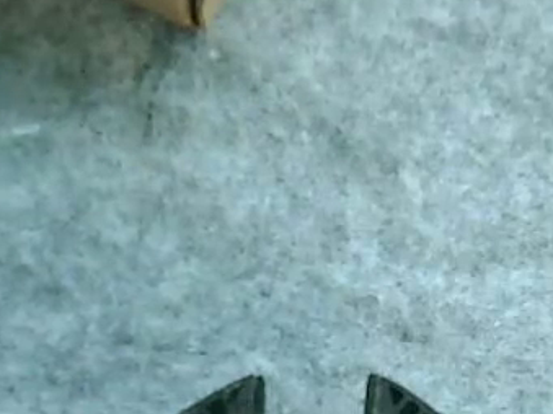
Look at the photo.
For this image, determine the depth of pixel column 22, row 46. A rough figure will do. 139 mm from the camera.
For this image, determine the depth of pixel column 22, row 411. A rough figure will do. 128 mm from the camera.
For this image, determine the depth of pixel column 106, row 44. A rough figure will do. 141 mm from the camera.
For this image, determine the depth of pixel column 190, row 204. A rough figure will do. 136 mm from the camera.
For this image, determine the depth of pixel column 408, row 286. A rough figure will do. 137 mm from the camera.
